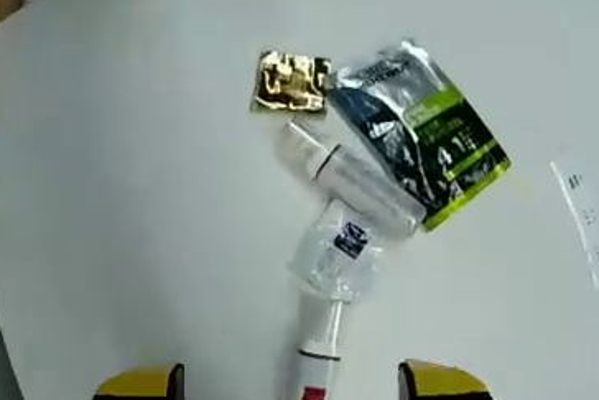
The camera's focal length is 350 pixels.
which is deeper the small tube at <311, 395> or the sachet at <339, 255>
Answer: It would be the sachet.
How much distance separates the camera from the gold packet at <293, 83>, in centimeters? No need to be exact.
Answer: 29 cm, roughly.
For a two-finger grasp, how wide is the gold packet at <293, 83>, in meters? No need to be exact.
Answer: The gold packet at <293, 83>: about 0.06 m.
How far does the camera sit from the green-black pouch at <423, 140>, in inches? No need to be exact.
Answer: Its depth is about 11 in.
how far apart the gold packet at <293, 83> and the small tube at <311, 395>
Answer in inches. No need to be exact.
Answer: Close to 10 in.
